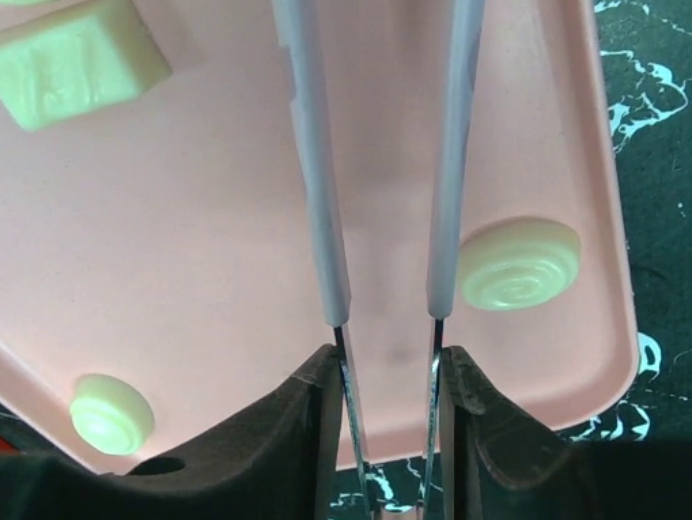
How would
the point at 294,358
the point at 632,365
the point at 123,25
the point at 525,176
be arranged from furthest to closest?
the point at 294,358
the point at 632,365
the point at 525,176
the point at 123,25

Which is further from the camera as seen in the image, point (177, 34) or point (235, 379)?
point (235, 379)

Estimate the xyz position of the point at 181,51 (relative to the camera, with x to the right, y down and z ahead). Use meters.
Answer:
(-0.039, -0.050, 0.148)

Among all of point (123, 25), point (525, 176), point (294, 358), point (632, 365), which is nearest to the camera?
point (123, 25)

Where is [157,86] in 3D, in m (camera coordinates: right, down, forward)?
(-0.046, -0.043, 0.155)

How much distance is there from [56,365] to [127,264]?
0.06m

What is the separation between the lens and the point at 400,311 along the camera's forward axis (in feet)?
0.64

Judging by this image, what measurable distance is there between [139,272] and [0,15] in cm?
7.8

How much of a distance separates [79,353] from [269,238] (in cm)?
9.3

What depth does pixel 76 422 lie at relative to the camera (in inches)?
9.09

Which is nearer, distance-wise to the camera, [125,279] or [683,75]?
[683,75]

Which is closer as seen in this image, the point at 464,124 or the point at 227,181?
the point at 464,124

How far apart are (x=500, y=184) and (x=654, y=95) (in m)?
0.04

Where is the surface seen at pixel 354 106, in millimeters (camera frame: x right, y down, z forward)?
(3, -39, 152)

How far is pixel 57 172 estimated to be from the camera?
0.17m

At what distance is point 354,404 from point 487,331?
0.203 feet

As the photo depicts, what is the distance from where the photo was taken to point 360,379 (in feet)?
0.72

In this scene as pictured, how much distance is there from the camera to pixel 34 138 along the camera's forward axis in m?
0.17

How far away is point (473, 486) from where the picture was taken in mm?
76

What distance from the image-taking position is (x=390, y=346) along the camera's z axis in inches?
8.15

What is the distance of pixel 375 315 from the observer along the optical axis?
0.650 feet

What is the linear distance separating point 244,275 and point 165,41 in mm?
73

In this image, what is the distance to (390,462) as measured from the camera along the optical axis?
0.26m
